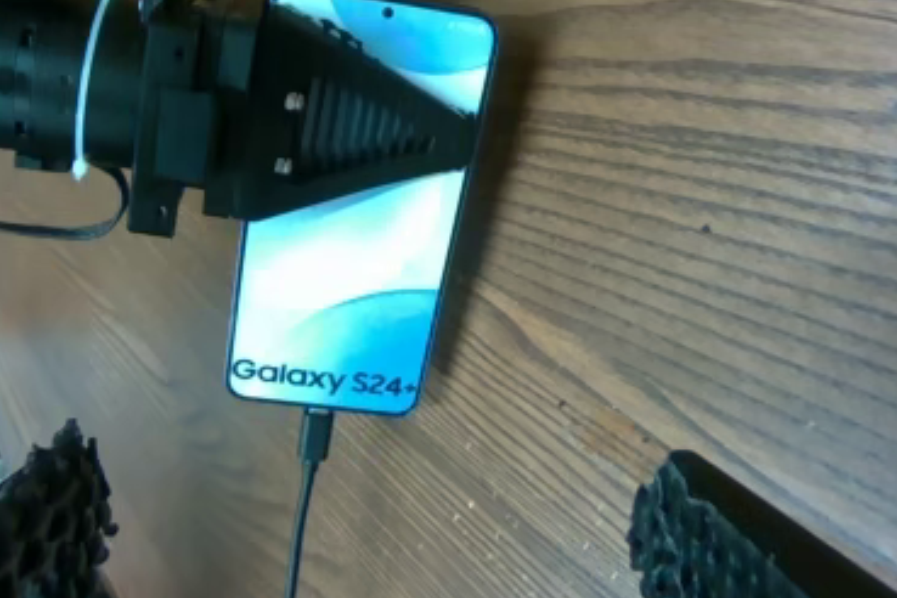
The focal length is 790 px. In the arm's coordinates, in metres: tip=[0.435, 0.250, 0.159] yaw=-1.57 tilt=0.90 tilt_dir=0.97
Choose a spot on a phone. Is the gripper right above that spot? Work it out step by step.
Phone: at (343, 261)
Spot straight below the gripper: (848, 342)
Gap right in the image: about -0.147 m
Gap up in the image: about 0.017 m
Image right, in the arm's axes = (cos(yaw), sin(yaw)) = (cos(-1.57), sin(-1.57)) = (0.001, -1.000)
Image up, in the arm's axes = (-sin(yaw), cos(yaw)) = (1.000, 0.001)
Move = gap right * image right + gap up * image up = -0.147 * (0.001, -1.000) + 0.017 * (1.000, 0.001) = (0.017, 0.147) m
New position = tip + move = (0.435, 0.250) + (0.017, 0.147) = (0.452, 0.397) m
Length of the move = sqrt(0.017^2 + 0.147^2) = 0.148 m
Lined up (within 0.02 m)? 0.148 >= 0.02, so no
